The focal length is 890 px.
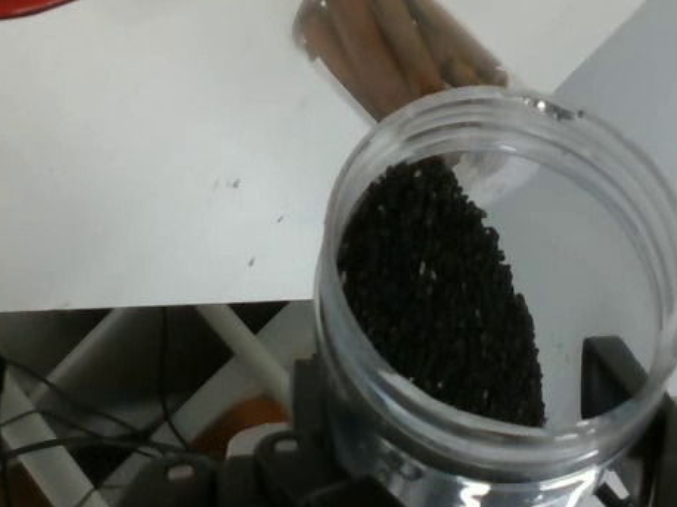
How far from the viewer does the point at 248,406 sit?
135.7 centimetres

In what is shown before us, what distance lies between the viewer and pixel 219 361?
1455mm

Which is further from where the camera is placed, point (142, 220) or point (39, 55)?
point (142, 220)

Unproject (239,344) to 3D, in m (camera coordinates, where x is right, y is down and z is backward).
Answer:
(-0.144, 0.132, -1.288)

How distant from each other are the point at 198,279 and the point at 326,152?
11.9cm

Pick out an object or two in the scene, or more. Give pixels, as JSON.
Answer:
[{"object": "black grains", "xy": [441, 299]}]

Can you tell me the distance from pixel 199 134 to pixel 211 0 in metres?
0.090

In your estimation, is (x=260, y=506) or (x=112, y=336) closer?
(x=260, y=506)

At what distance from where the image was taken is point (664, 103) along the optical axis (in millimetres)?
876

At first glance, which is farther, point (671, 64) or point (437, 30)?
point (671, 64)

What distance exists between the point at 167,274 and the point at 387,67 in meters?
0.216

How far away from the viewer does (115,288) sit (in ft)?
1.664

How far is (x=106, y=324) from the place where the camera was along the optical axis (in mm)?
1422

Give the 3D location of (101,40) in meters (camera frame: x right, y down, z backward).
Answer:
(-0.088, -0.079, -0.334)

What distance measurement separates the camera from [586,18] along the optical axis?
73.6 cm

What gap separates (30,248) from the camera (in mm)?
411

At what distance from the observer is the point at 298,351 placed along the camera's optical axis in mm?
1307

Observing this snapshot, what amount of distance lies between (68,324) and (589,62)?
3.397 ft
